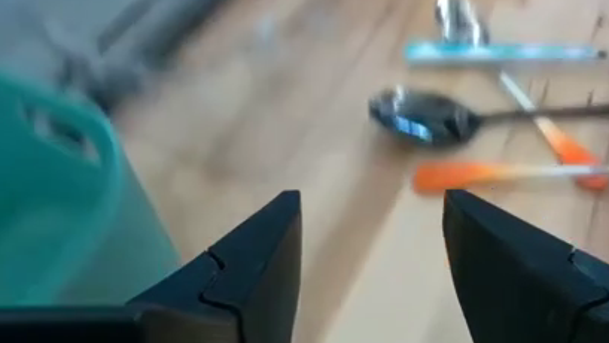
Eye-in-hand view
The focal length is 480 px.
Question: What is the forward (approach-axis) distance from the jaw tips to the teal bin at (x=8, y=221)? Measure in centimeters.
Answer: 16.5 centimeters.

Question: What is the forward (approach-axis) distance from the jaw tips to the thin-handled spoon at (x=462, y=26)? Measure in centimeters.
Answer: 24.2 centimeters.

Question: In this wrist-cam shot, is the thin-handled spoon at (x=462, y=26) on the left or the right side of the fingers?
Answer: Right.

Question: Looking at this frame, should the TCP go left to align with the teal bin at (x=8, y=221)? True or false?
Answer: True.

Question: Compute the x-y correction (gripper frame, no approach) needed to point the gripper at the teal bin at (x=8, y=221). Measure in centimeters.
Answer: Left: 21.2 centimeters; down: 10.1 centimeters.

